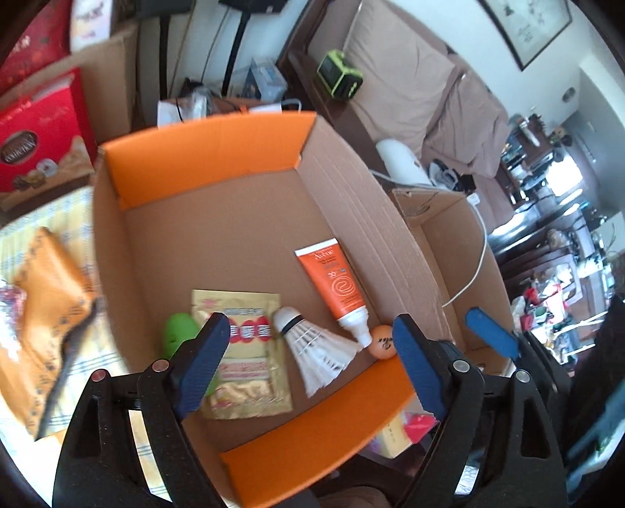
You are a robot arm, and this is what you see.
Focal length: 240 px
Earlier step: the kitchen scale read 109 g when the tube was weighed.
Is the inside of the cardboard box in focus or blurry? Mostly in focus
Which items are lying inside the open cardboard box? The box holds a gold packet, an orange and white tube, a shuttlecock, a small orange ball and a green object.
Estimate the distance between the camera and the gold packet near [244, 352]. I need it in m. 0.205 m from the camera.
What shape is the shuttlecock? It is shaped like a cone, with a rounded tip at the narrow end and a flared skirt.
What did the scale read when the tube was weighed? The scale read 109 g.
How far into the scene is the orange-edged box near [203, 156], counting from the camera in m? The camera is 0.220 m from the orange-edged box near [203, 156].
